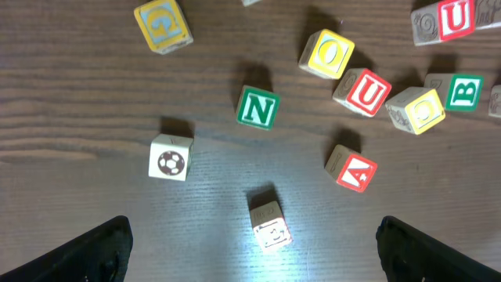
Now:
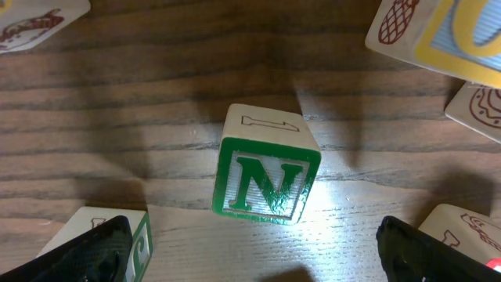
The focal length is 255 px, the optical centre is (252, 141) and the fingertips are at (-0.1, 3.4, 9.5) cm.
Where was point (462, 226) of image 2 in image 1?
[350, 156]
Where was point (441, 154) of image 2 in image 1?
[333, 117]
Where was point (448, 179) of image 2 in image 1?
[338, 131]
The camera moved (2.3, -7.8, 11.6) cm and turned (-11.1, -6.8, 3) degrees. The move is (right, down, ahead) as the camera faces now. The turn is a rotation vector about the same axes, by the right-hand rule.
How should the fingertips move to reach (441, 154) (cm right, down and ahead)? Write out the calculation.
In image 1: (333, 117)
Lens distortion: small
Without the rotation = (333, 117) rotated by (11.1, 6.8, -3) degrees = (369, 58)
Disparity in y = 58 - 154 = -96 px
Pixels from centre = 58 - 141 = -83 px
Depth = (focal length · move down - pixels from centre · move ahead) / disparity = (255 · (-7.8) - (-83) · 11.6) / (-96) = (-1989 - (-962.8)) / (-96) = -1026.2 / (-96) = 10.7 cm
Right of the camera = (x - centre x) · depth / focal length = (441 - 252) · 10.7 / 255 = 7.9 cm
Down from the camera = (y - centre y) · depth / focal length = (154 - 141) · 10.7 / 255 = 0.5 cm
Offset = (right, down, depth) - fingertips = (7.9, 0.5, 10.7) - (-0.1, 3.4, 9.5) = (8.0, -2.9, 1.2) cm
Would closing now pinch that exact spot? no
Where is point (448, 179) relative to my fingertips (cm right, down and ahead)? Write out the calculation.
In image 1: (338, 131)
Lens distortion: small
Without the rotation = (338, 131) rotated by (11.1, 6.8, -3) degrees = (374, 73)
Disparity in y = 73 - 179 = -106 px
Pixels from centre = 73 - 141 = -68 px
Depth = (focal length · move down - pixels from centre · move ahead) / disparity = (255 · (-7.8) - (-68) · 11.6) / (-106) = (-1989 - (-788.8)) / (-106) = -1200.2 / (-106) = 11.3 cm
Right of the camera = (x - centre x) · depth / focal length = (448 - 252) · 11.3 / 255 = 8.7 cm
Down from the camera = (y - centre y) · depth / focal length = (179 - 141) · 11.3 / 255 = 1.7 cm
Offset = (right, down, depth) - fingertips = (8.7, 1.7, 11.3) - (-0.1, 3.4, 9.5) = (8.8, -1.7, 1.8) cm
Would closing now pinch that exact spot? no
